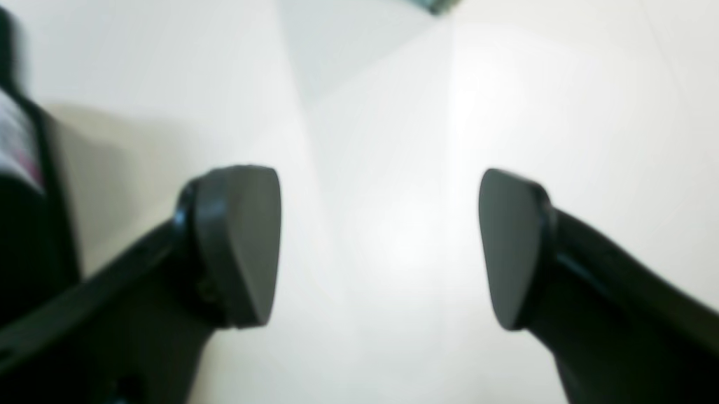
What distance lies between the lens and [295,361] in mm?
216

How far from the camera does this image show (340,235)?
0.808 feet

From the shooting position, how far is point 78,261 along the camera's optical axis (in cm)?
19.8

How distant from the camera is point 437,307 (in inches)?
10.00

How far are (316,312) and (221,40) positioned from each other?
0.185 metres

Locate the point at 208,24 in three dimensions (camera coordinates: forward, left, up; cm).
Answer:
(26.0, 9.7, 11.5)

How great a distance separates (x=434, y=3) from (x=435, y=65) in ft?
0.190

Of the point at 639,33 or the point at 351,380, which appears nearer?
the point at 351,380

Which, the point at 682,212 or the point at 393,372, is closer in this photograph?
the point at 393,372

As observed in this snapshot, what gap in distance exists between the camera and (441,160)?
29.0 centimetres

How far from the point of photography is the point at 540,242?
73 mm

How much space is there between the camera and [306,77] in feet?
0.893

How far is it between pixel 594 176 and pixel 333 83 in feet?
0.814

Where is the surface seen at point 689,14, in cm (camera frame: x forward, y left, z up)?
(46.7, -41.3, 23.6)

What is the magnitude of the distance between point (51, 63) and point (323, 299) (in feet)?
0.658

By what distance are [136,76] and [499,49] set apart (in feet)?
0.936

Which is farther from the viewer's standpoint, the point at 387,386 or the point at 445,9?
the point at 445,9

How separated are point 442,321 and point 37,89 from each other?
271 mm

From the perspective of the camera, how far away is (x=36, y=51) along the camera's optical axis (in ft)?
0.729

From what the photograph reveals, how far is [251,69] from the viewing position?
260 millimetres

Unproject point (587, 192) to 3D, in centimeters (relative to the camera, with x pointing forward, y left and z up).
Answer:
(33.1, -20.3, 0.8)
